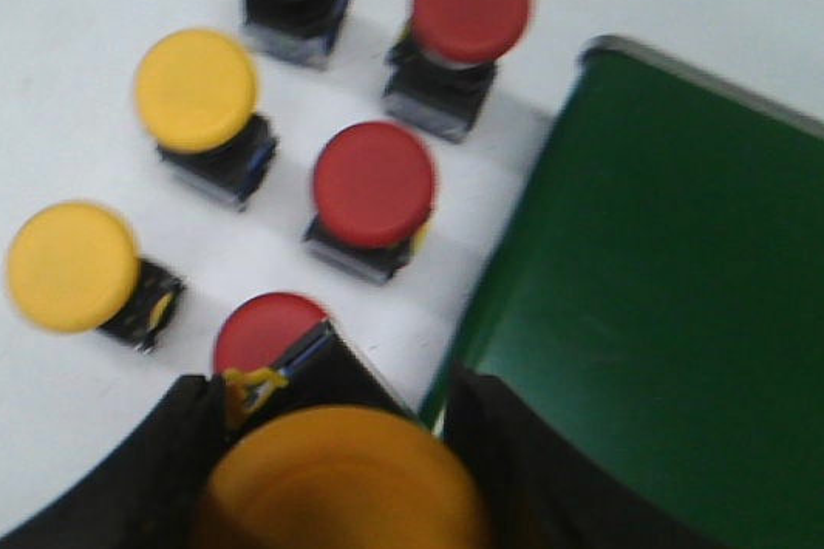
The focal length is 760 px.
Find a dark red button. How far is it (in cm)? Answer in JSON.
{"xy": [470, 16], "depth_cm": 23.5}
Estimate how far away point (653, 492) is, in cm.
21.3
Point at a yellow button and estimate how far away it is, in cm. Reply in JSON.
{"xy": [74, 254], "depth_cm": 22.2}
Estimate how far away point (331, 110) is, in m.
0.309
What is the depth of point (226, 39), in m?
0.234
